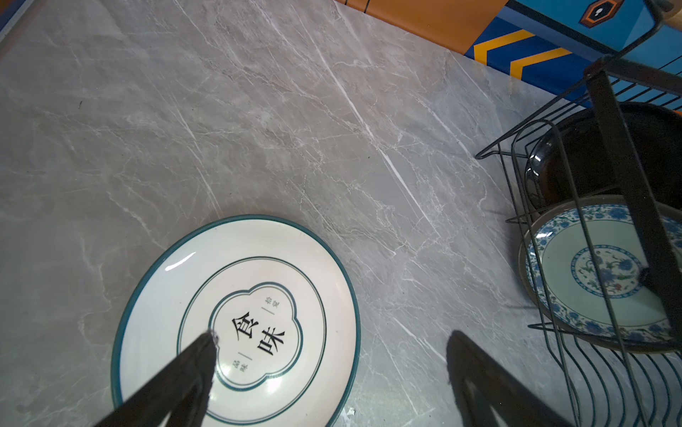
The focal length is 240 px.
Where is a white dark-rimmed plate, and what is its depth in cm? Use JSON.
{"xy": [249, 279], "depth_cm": 20.9}
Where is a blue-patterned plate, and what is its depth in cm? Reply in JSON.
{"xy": [576, 300], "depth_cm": 27.5}
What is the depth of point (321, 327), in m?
0.21
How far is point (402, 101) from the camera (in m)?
0.36
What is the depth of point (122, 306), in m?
0.21
